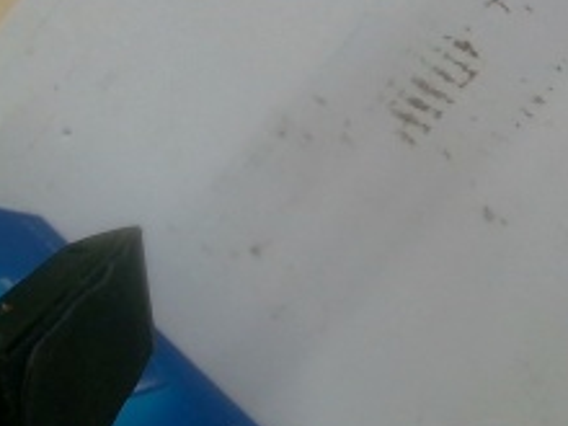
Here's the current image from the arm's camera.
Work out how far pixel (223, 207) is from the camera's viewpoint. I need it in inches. 14.3 inches
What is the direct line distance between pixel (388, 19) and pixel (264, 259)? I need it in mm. 169 millimetres
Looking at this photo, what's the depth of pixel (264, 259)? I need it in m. 0.353 metres
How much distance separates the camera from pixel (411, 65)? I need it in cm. 34.5 centimetres
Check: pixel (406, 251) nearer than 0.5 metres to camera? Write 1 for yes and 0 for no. 1
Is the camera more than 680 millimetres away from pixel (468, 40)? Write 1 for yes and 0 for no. 0
